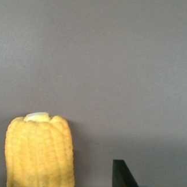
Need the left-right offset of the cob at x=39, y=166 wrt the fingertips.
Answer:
Left 0.6 cm.
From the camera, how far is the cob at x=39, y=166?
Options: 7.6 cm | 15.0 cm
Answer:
15.0 cm
